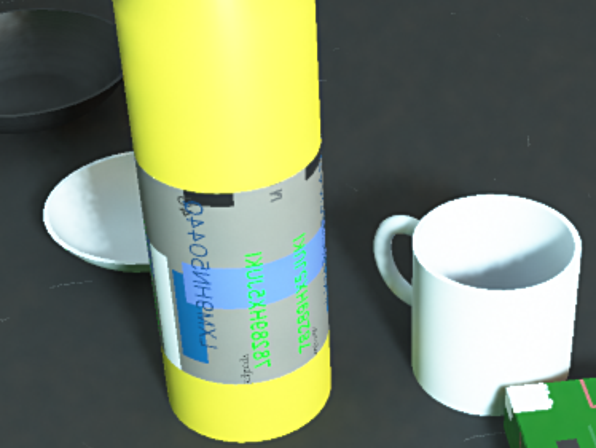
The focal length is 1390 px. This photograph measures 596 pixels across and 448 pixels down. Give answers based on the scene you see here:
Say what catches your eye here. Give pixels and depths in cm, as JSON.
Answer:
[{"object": "bowl", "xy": [18, 69], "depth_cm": 103.9}]

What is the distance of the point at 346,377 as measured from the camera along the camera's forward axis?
755mm

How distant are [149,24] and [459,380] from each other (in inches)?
9.96

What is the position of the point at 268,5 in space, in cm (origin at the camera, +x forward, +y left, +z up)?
(58.8, 1.2, 9.1)

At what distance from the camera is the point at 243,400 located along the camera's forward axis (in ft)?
2.299

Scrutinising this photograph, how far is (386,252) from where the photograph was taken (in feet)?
2.530

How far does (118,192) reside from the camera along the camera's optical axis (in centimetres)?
89.4

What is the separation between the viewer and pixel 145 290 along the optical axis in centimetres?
82.5

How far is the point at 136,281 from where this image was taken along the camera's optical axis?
2.734 feet

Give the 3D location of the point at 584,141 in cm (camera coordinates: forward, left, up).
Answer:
(94.1, -19.5, 5.7)

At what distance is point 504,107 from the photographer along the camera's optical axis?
0.980m

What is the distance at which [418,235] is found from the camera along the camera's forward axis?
72.0 cm
